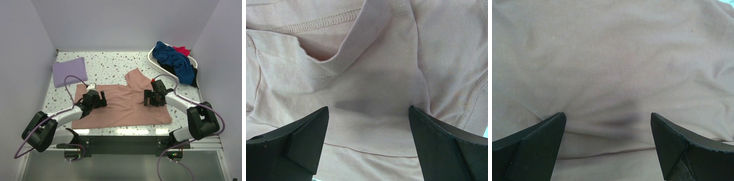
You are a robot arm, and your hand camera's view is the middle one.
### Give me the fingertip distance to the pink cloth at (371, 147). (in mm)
Roughly 56 millimeters.

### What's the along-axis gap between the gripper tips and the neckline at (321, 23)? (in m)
Roughly 0.042 meters ahead of the tips.

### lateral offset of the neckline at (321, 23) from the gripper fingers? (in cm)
About 3.9 centimeters to the left.

